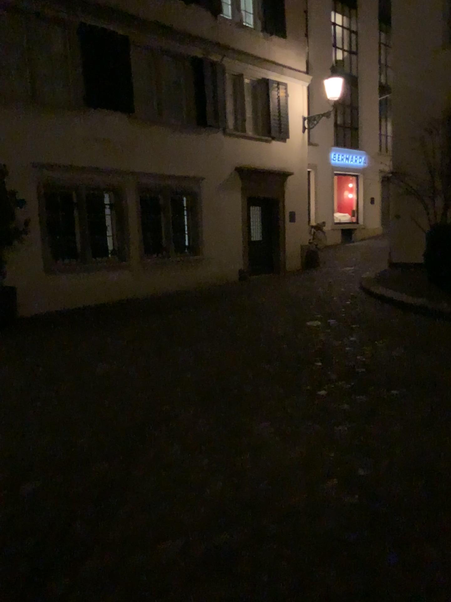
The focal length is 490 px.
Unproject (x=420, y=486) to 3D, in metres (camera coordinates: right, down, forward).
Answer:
(0.96, 0.94, 2.42)

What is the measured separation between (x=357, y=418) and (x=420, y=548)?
51.3 inches

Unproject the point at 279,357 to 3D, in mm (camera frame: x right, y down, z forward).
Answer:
(535, 612, 4789)

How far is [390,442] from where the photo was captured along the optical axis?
2908 mm

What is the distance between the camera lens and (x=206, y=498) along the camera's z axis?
2447mm

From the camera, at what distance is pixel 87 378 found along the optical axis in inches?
179

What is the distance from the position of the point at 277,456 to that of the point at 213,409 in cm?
85

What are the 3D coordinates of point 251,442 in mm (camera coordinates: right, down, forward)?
(165, 906, 3027)

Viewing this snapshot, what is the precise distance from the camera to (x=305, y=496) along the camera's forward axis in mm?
2412

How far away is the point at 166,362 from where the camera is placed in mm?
4895

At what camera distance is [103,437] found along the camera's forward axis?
3.24m

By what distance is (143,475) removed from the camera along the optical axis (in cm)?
273

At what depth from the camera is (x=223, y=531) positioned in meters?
2.18

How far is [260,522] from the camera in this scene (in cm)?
223
